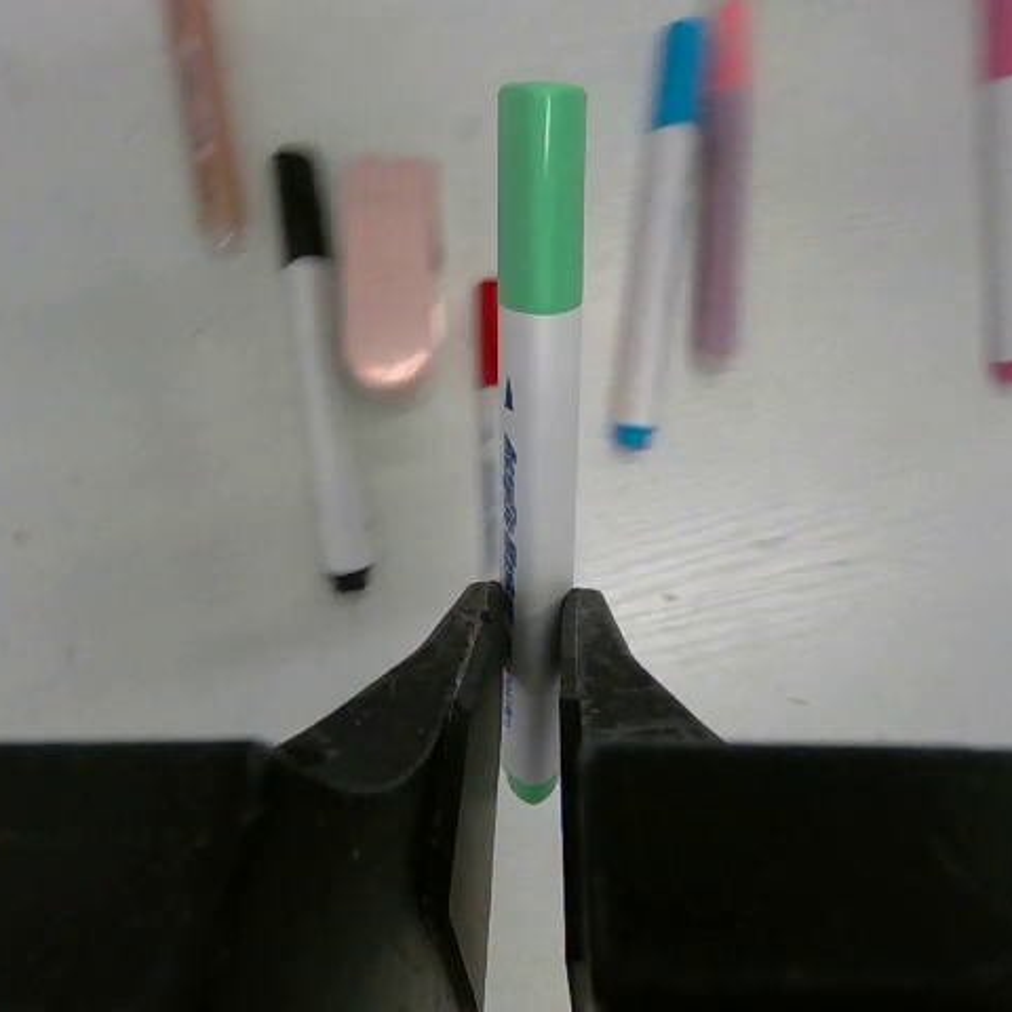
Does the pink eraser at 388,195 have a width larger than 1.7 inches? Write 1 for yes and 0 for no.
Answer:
0
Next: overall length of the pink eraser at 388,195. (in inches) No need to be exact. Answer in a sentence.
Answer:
I'd put the pink eraser at 388,195 at 2 inches.
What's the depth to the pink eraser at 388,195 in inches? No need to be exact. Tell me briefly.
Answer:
8 inches from the camera.
